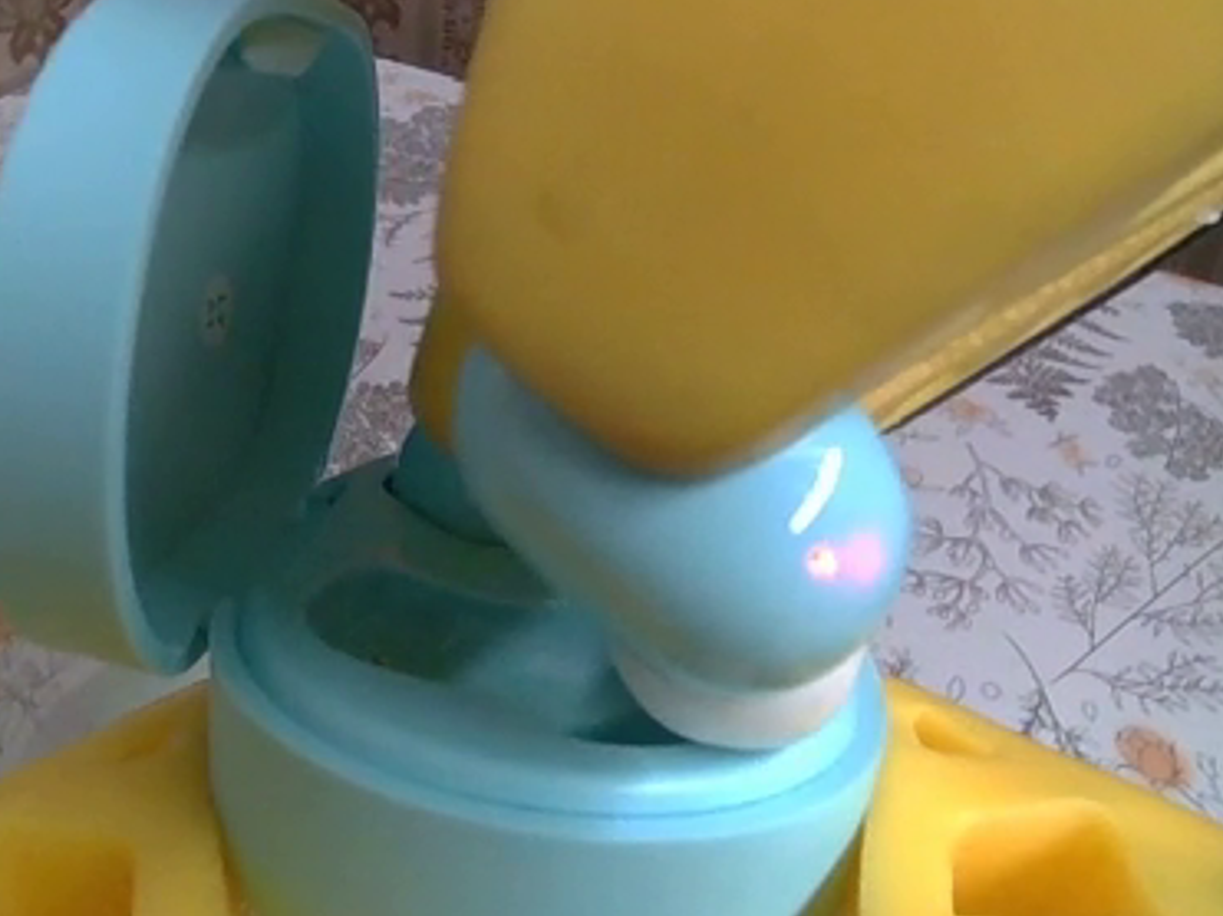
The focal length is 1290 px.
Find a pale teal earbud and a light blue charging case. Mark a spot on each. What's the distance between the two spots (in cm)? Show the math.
Pale teal earbud: pixel (743, 581), depth ≈ 5.0 cm
Light blue charging case: pixel (492, 858), depth ≈ 5.7 cm
Gap across the image ≈ 1.7 cm
Depth gap = 5.7 - 5.0 = 0.7 cm
Distance = √(gap across the image² + depth gap²) = √(1.7² + 0.7²) = 1.8 cm
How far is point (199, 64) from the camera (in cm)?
6.1
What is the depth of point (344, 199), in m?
0.101
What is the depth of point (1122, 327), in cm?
58.1
